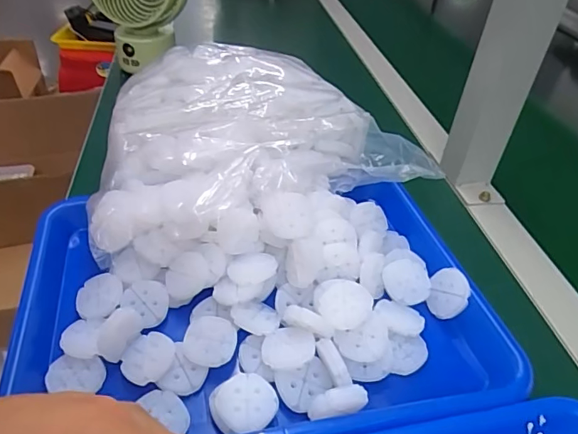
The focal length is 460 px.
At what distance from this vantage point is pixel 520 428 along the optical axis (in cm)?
28.8

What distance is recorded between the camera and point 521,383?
0.996ft

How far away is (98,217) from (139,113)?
0.137m

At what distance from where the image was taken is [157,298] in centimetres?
34.2

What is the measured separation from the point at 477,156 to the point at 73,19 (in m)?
1.136

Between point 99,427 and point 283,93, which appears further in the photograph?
point 283,93

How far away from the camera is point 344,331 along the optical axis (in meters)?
0.322

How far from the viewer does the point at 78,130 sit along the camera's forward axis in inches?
42.02

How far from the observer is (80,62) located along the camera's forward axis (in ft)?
3.903

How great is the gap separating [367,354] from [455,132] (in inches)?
11.37

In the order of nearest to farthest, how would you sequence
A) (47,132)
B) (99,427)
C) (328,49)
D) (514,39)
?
(99,427)
(514,39)
(328,49)
(47,132)

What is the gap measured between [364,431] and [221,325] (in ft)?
0.376

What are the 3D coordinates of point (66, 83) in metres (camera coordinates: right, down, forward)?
(-0.636, -0.381, 1.273)

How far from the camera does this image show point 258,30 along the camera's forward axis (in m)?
0.891

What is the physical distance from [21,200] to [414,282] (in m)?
0.748

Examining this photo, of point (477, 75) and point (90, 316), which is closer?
point (90, 316)

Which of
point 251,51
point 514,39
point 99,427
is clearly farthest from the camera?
point 251,51

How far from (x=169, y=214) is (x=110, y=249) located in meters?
0.055

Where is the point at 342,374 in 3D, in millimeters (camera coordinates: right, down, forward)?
(33, 98, 295)

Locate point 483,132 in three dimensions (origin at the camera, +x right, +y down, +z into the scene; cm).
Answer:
(19.4, -8.5, 48.1)

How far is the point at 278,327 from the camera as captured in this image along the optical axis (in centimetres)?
33.1

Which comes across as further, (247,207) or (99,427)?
(247,207)

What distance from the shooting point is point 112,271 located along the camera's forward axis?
35.4 cm
